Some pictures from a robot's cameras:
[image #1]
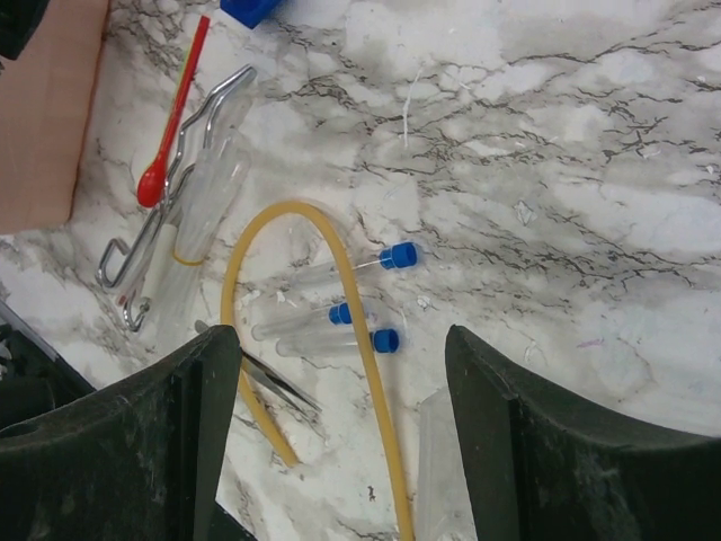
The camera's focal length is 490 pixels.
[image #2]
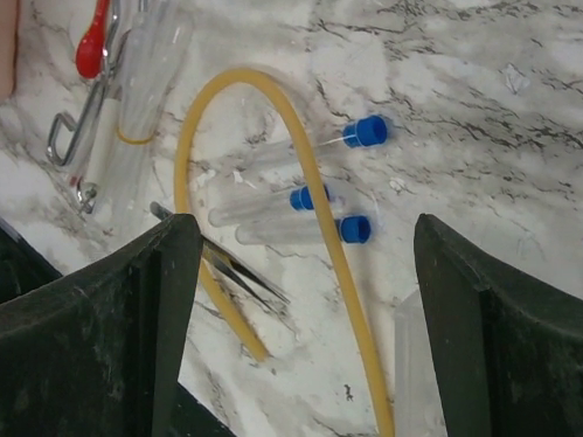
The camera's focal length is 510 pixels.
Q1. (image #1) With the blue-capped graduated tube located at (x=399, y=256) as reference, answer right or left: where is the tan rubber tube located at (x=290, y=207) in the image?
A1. left

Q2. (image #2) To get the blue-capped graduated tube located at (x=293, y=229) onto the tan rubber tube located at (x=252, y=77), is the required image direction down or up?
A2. up

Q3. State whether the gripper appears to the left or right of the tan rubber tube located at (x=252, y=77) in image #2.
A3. right

